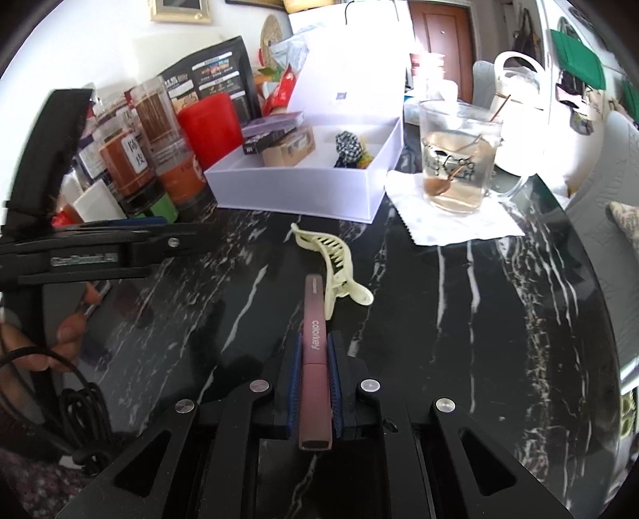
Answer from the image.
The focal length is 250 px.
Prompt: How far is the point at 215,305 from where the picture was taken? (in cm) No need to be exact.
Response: Around 21 cm.

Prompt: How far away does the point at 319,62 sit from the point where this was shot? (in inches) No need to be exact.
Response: Around 15 in.

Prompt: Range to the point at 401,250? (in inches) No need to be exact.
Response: Around 8 in.

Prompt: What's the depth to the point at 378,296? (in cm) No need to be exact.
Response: Around 18 cm.

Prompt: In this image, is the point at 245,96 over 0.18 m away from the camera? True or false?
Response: True.

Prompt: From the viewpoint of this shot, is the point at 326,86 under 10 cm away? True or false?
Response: False.

